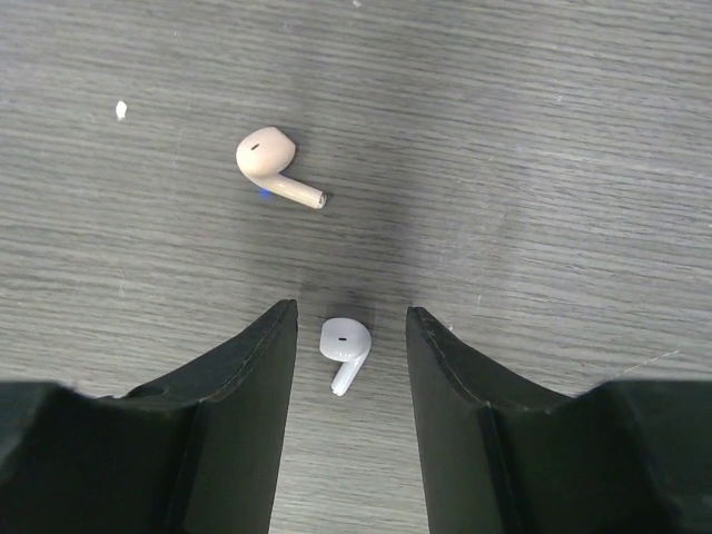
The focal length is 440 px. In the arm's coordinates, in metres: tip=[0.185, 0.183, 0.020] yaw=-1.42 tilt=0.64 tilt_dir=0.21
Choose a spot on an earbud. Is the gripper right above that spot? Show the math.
Earbud: at (265, 152)
Where the gripper would land: (349, 317)
Error right in the image ≈ -0.025 m
Error up in the image ≈ 0.055 m
Image right, in the arm's axes = (cos(yaw), sin(yaw)) = (cos(-1.42), sin(-1.42)) = (0.150, -0.989)
Image up, in the arm's axes = (-sin(yaw), cos(yaw)) = (0.989, 0.150)
Move = error right × image right + error up × image up = -0.025 × (0.150, -0.989) + 0.055 × (0.989, 0.150) = (0.051, 0.033) m
Goal = tip + move = (0.185, 0.183) + (0.051, 0.033) = (0.236, 0.216) m
Distance to move = √(0.051² + 0.033²) = 0.061 m
Lined up (within 0.02 m)? 0.061 ≥ 0.02, so no
